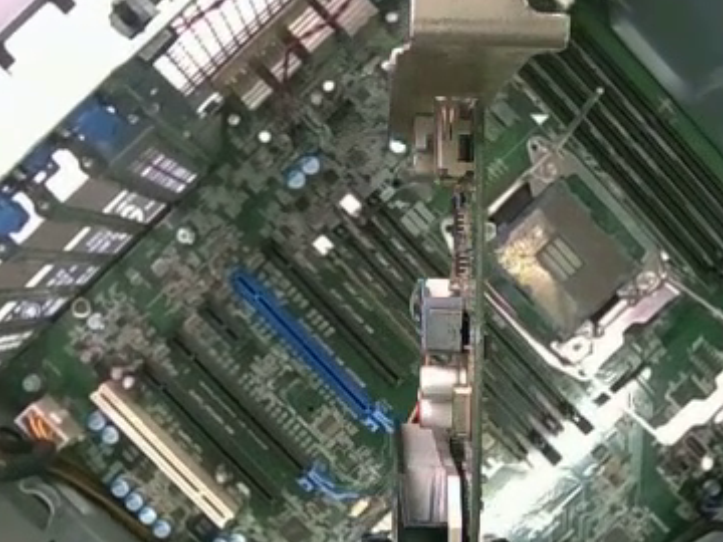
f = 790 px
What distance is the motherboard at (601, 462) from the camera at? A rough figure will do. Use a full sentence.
The estimated depth of the motherboard at (601, 462) from the camera is 37 centimeters.
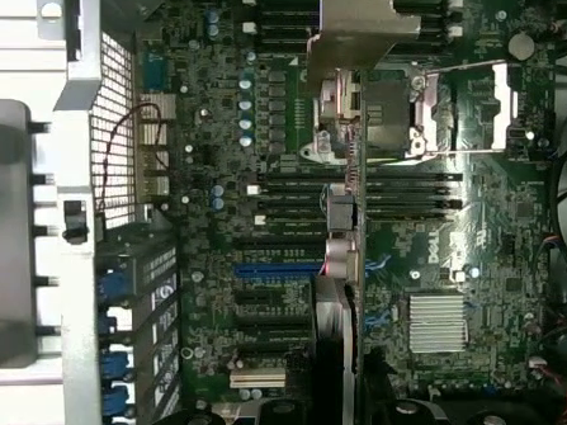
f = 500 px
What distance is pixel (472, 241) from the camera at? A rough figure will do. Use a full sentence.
The estimated depth of pixel (472, 241) from the camera is 37 centimeters.
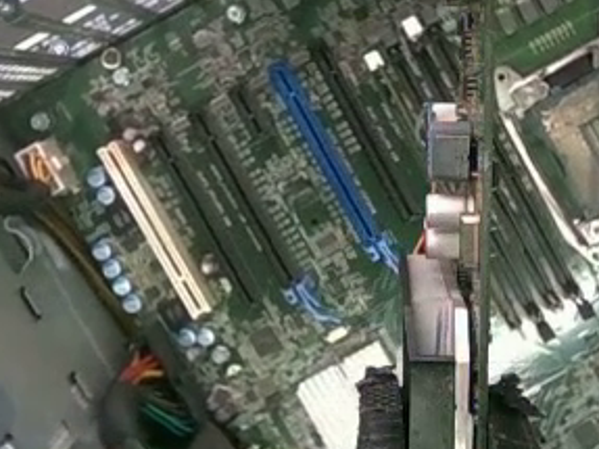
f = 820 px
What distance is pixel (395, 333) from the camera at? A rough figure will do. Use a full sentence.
The estimated depth of pixel (395, 333) from the camera is 38 centimeters.
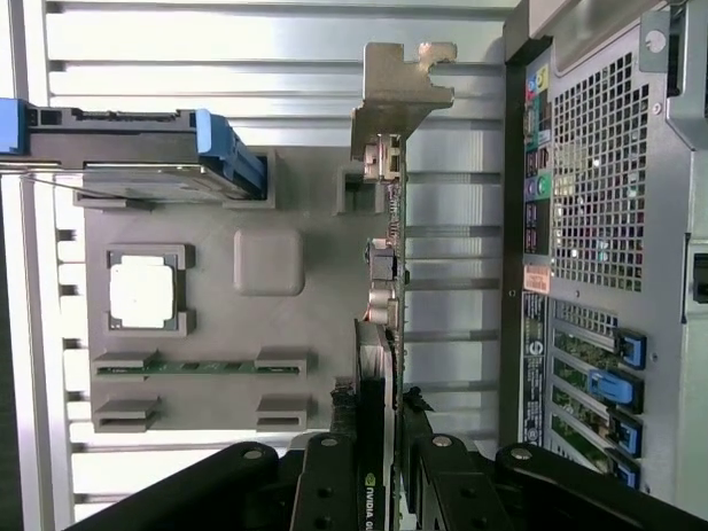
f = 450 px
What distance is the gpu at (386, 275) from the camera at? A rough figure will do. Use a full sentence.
The estimated depth of the gpu at (386, 275) from the camera is 15 centimeters.
